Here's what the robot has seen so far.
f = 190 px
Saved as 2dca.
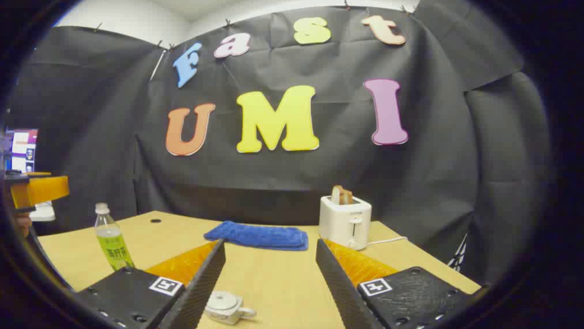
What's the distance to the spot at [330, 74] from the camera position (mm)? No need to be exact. 735
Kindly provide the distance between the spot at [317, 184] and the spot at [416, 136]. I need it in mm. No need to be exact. 453
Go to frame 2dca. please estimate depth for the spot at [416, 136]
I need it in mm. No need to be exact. 604
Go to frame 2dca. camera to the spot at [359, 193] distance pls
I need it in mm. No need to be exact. 696
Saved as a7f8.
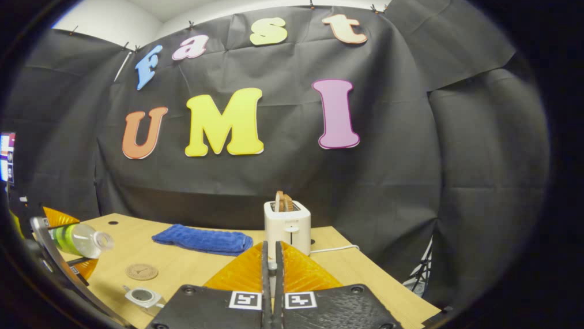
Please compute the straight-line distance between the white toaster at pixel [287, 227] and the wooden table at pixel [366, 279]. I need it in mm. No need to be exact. 254
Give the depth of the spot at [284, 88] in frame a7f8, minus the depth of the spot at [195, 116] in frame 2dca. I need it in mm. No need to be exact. -137
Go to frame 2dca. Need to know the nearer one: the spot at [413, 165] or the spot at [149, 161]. spot at [413, 165]
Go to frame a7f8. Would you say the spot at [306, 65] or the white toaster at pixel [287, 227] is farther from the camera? spot at [306, 65]
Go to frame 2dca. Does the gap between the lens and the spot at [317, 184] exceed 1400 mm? no
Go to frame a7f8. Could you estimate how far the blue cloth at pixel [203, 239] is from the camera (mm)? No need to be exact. 549
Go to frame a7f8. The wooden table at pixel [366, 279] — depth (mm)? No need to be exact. 331
